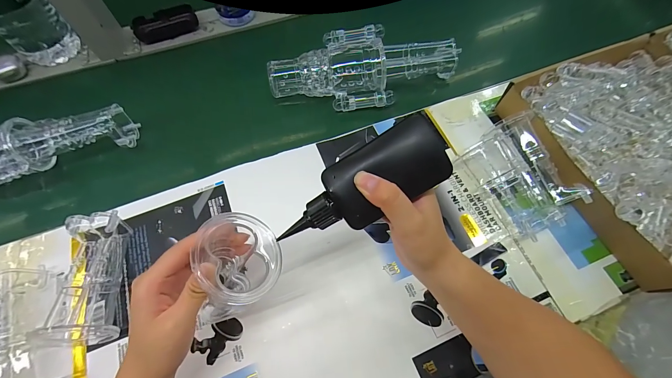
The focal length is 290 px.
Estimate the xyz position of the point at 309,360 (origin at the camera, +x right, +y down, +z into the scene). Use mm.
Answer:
(-28, 180, 306)

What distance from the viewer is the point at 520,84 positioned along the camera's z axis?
415 mm

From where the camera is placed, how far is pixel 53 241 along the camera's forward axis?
36.1cm

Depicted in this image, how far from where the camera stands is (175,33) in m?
0.543

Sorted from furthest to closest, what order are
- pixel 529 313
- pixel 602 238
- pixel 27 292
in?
1. pixel 602 238
2. pixel 27 292
3. pixel 529 313

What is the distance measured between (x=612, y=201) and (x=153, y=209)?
55.6 centimetres

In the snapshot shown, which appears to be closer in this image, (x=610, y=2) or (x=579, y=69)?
(x=579, y=69)

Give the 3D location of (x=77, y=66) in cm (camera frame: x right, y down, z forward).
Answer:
(-45.5, -21.5, 51.3)

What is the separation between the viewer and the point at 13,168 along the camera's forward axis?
1.229ft

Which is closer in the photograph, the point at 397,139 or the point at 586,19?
the point at 397,139

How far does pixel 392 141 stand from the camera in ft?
0.704

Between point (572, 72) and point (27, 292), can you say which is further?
point (572, 72)

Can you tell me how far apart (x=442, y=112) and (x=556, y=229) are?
0.223 meters

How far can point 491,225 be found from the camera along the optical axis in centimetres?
38.3

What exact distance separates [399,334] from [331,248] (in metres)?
0.125

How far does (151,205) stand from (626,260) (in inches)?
23.24

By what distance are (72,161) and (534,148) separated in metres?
0.649

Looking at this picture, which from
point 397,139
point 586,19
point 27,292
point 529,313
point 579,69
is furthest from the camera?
point 586,19

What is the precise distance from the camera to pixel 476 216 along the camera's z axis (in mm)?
387

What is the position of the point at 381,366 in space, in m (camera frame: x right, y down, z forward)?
(0.049, 0.190, 0.312)

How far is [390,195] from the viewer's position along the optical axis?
20.4cm

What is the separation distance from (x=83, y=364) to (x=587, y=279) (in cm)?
57.7

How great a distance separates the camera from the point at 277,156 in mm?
421
